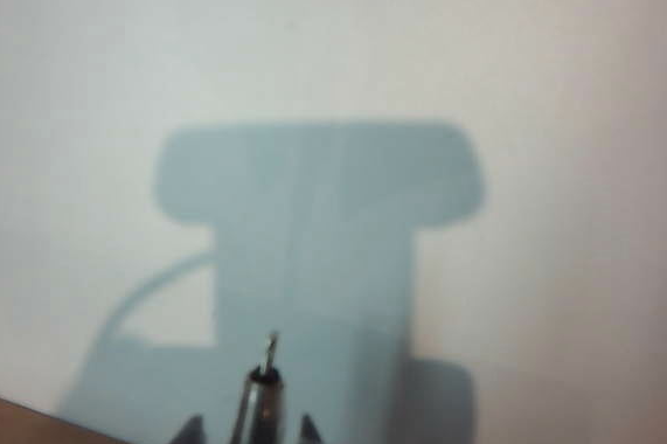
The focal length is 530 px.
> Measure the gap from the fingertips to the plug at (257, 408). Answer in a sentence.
The distance from the fingertips to the plug at (257, 408) is 0.7 cm.
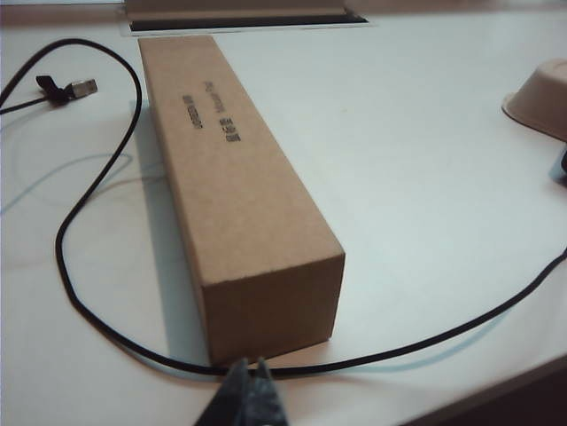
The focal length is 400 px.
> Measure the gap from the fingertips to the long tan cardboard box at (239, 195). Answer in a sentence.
The distance from the fingertips to the long tan cardboard box at (239, 195) is 12.1 cm.
